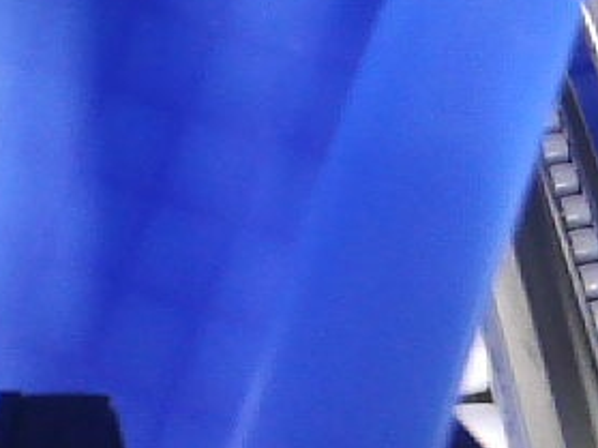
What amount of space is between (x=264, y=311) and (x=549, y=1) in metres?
0.138

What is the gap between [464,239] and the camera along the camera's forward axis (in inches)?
3.55

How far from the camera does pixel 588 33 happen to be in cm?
37.5

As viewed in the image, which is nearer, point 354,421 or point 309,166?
point 354,421

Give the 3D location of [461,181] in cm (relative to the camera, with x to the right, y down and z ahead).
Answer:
(1.4, -0.4, 9.1)

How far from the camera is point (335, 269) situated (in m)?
0.090

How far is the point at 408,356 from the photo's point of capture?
8.7 centimetres

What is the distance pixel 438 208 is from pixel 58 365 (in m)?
0.161

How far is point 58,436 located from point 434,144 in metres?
0.044

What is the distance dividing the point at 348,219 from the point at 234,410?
12.4 cm

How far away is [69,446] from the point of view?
97mm

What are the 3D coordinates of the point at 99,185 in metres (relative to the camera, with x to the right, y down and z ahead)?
(-0.047, -0.009, 0.245)

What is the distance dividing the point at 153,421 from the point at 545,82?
14.1 cm

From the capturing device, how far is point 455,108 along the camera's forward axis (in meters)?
0.092

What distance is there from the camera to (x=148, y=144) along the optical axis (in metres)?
0.246

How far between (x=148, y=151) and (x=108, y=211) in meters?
0.017

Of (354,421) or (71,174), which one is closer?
(354,421)

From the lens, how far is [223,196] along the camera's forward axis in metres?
0.245

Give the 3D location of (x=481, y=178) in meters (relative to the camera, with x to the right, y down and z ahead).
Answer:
(0.015, -0.004, 0.091)

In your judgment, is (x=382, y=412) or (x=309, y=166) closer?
(x=382, y=412)

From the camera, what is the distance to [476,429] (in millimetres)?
399
